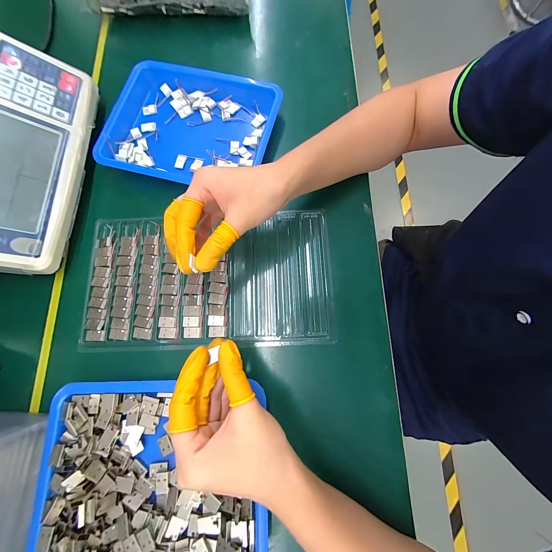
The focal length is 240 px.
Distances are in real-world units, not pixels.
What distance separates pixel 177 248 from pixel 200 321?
0.10m

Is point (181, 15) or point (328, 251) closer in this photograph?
point (328, 251)

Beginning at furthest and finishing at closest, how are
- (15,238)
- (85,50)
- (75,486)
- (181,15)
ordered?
(85,50) → (181,15) → (15,238) → (75,486)

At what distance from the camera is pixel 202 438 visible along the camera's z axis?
0.543 feet

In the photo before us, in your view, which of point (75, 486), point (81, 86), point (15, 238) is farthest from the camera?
point (81, 86)

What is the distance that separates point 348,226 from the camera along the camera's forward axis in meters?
0.30

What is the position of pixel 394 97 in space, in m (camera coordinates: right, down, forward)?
(0.136, -0.206, 0.278)

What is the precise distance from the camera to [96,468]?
0.23 metres

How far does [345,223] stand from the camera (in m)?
0.30

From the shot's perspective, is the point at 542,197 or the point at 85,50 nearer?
the point at 542,197

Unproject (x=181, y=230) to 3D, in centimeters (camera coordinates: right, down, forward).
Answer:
(-7.9, -3.8, 20.1)

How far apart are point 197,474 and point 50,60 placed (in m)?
0.47

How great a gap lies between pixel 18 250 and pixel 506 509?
1287 mm

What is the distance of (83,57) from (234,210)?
2.256ft

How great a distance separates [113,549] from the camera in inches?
8.52

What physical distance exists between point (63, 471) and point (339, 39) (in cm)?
64.7

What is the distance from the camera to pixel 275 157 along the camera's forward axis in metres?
0.37

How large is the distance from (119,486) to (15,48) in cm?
49.2

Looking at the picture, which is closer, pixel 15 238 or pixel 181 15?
pixel 15 238

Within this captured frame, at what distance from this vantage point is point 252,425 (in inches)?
6.76

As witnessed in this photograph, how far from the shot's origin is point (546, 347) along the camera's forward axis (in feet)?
0.59

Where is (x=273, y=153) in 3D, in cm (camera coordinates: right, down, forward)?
(-0.4, -18.8, 36.8)

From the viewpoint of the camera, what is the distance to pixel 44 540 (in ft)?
0.69
